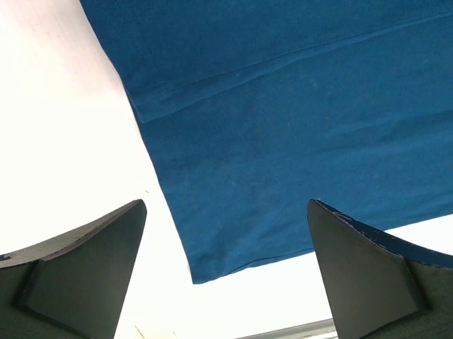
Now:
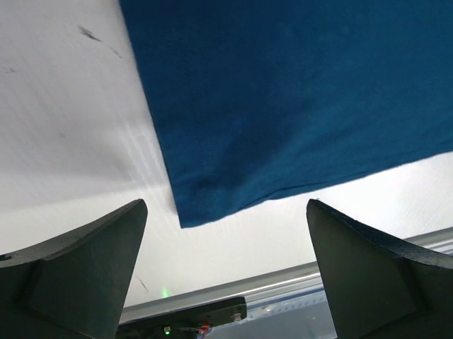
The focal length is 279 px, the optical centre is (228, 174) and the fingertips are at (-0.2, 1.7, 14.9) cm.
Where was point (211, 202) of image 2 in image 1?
[209, 268]
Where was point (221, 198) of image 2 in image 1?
[215, 266]
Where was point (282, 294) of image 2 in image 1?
out of view
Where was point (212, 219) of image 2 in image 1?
[211, 279]
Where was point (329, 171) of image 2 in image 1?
[284, 249]
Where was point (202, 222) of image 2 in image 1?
[205, 281]
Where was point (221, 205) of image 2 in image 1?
[216, 270]
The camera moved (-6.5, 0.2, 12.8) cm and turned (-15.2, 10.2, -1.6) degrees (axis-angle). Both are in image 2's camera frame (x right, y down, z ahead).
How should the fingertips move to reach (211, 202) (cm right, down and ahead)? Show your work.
Same point in image 1: (209, 268)
Lens distortion: small
Without the rotation = (209, 268) rotated by (15.2, -10.2, 1.6) degrees = (158, 191)
Parallax in x = 158 - 211 = -53 px
Pixels from centre = 158 - 228 = -70 px
Depth = (focal length × move right - pixels from centre × move ahead) / parallax = (279 × (-6.5) - (-70) × 12.8) / (-53) = (-1813.5 - (-896)) / (-53) = -917.5 / (-53) = 17.3 cm
Right of the camera = (x - centre x) × depth / focal length = (211 - 228) × 17.3 / 279 = -1.1 cm
Down from the camera = (y - centre y) × depth / focal length = (202 - 174) × 17.3 / 279 = 1.7 cm
From the fingertips = (right, down, depth) - fingertips = (-1.1, 1.7, 17.3) - (-0.2, 1.7, 14.9) = (-0.9, 0.0, 2.4) cm
Would the fingertips close on that exact spot? maybe
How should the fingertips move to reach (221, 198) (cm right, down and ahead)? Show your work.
Same point in image 1: (215, 266)
Lens distortion: small
Without the rotation = (215, 266) rotated by (15.2, -10.2, 1.6) degrees = (164, 189)
Parallax in x = 164 - 221 = -57 px
Pixels from centre = 164 - 228 = -64 px
Depth = (focal length × move right - pixels from centre × move ahead) / parallax = (279 × (-6.5) - (-64) × 12.8) / (-57) = (-1813.5 - (-819.2)) / (-57) = -994.3 / (-57) = 17.4 cm
Right of the camera = (x - centre x) × depth / focal length = (221 - 228) × 17.4 / 279 = -0.4 cm
Down from the camera = (y - centre y) × depth / focal length = (198 - 174) × 17.4 / 279 = 1.5 cm
From the fingertips = (right, down, depth) - fingertips = (-0.4, 1.5, 17.4) - (-0.2, 1.7, 14.9) = (-0.2, -0.2, 2.5) cm
Would the fingertips close on that exact spot? no
